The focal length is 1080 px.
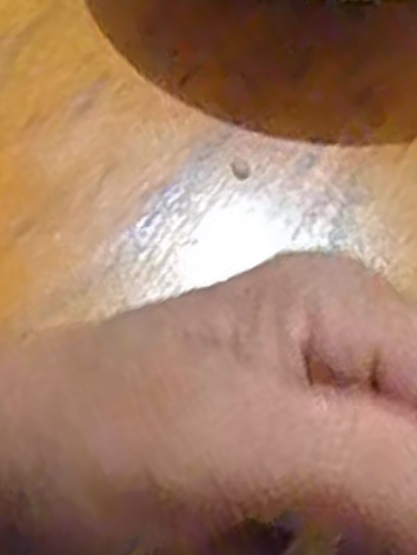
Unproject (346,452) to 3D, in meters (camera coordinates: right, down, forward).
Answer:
(0.022, 0.027, 0.175)

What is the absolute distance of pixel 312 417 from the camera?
0.587 feet

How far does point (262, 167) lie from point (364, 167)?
0.03 m

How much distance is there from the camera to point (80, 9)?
0.35 m

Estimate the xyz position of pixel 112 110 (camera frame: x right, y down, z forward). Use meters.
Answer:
(-0.030, -0.051, 0.331)

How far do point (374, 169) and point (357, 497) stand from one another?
0.17 m

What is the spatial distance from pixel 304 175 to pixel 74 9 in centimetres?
9.7

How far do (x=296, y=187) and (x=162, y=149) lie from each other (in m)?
0.04

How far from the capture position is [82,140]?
1.069ft

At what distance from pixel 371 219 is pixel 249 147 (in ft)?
0.14

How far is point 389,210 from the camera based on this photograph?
1.049 feet

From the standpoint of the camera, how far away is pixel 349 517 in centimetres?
17.2

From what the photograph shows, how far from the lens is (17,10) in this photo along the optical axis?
0.35 m

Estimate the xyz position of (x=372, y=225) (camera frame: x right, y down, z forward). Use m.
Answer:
(0.048, -0.015, 0.317)

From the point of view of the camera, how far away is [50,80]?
33.6 cm

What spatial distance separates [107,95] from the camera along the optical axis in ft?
1.09

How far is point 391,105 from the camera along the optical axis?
336mm

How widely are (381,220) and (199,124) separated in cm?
6.3
